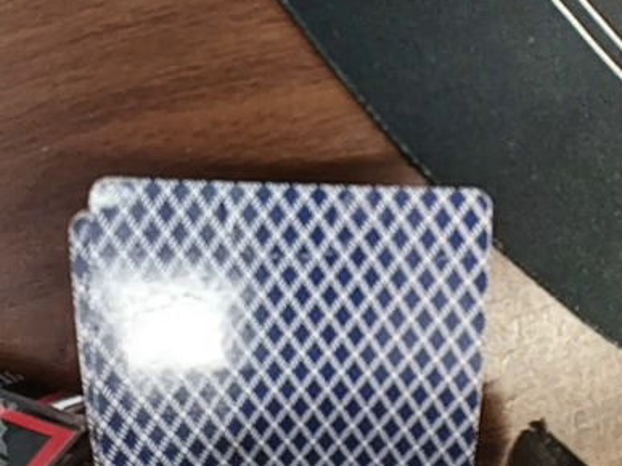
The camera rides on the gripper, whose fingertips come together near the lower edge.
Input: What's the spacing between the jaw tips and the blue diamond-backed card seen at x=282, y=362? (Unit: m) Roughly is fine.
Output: approximately 0.04 m
